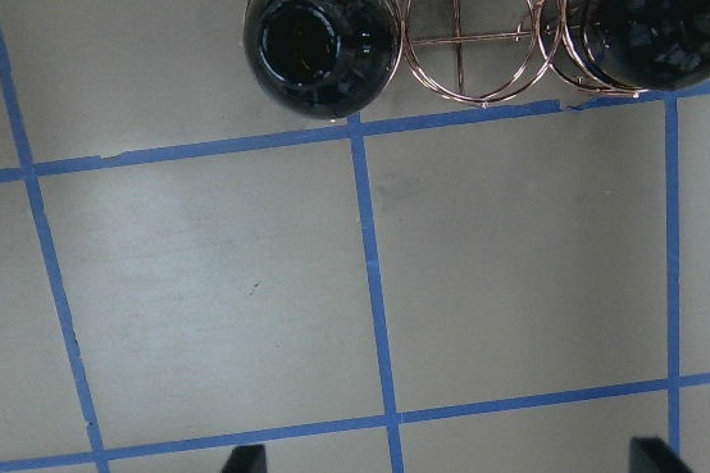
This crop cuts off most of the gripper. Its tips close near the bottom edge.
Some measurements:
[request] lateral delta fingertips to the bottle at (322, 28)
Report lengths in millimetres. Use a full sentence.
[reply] The arm's lateral step to align the jaws with the bottle at (322, 28) is 36 millimetres left.
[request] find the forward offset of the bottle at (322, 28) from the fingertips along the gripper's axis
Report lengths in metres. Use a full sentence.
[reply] Looking down the gripper's axis, the fingertips are behind the bottle at (322, 28) by 0.033 metres.
